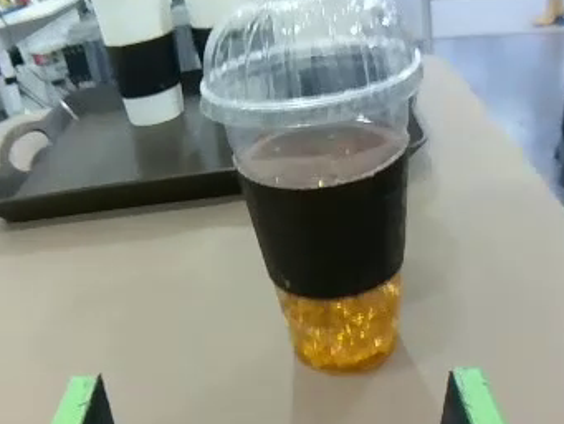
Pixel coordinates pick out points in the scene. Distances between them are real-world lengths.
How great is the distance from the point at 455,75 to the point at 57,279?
1.561 ft

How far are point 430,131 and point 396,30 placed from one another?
0.321 metres

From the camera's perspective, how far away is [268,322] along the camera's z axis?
0.337 metres

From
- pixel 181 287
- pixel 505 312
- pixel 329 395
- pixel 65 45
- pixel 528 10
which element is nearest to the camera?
pixel 329 395

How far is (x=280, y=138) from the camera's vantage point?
220mm

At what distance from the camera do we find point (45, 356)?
0.333 metres

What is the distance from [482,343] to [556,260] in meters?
0.090

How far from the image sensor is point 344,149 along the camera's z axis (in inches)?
8.69

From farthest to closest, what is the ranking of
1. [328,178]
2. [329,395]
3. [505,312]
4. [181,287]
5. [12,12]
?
[12,12] > [181,287] > [505,312] > [329,395] > [328,178]

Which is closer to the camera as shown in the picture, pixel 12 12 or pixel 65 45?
pixel 12 12

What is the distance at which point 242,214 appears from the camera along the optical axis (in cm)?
44.6

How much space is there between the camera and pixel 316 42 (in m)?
0.211

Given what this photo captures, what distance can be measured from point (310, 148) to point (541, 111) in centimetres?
281.2

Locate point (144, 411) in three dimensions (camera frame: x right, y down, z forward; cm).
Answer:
(-7.0, 10.1, 28.8)

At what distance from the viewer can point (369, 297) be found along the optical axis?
268 millimetres

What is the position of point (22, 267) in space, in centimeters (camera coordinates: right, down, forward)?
(-19.7, 4.2, 42.5)

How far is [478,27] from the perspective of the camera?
4133 mm

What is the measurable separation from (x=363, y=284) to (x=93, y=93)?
1.808ft

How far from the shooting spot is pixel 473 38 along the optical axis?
393.9 cm

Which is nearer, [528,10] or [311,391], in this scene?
[311,391]

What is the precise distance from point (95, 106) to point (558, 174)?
194.0 cm

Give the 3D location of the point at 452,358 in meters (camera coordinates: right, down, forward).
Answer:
(0.087, 0.074, 0.290)

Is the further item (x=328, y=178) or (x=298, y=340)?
(x=298, y=340)
